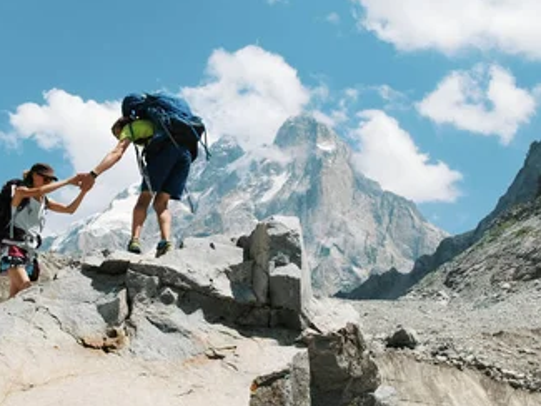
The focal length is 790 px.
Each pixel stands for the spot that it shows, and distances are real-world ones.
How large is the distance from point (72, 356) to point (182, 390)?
4.00ft

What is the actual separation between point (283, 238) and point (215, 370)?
2031 mm

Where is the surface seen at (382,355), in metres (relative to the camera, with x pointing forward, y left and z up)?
(18.34, -2.56, -3.50)

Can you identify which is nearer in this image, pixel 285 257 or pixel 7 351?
pixel 7 351

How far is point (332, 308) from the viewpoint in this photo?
1088 cm

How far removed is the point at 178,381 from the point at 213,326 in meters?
1.26

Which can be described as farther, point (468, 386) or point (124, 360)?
point (468, 386)

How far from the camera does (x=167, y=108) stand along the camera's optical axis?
1076 cm

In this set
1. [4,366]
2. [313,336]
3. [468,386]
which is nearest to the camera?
[4,366]

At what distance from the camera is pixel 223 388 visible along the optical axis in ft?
27.4

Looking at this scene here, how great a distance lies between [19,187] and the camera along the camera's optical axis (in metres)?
10.6

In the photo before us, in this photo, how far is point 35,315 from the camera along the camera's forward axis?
8722 mm

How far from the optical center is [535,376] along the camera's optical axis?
21.7 metres

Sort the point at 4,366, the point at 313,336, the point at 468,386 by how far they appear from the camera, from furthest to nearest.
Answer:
the point at 468,386
the point at 313,336
the point at 4,366

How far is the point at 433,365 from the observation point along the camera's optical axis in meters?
18.5

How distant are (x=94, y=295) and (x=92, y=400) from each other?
2032mm

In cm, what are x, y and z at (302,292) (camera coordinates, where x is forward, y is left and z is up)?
(1003, -40, -112)

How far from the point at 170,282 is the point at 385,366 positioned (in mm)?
9571

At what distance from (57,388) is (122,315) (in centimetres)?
160

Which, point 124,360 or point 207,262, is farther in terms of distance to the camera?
point 207,262

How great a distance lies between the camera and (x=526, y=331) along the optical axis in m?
40.0

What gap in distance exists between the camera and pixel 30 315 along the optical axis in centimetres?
870

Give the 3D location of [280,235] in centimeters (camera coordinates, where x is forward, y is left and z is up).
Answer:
(994, -12, -41)
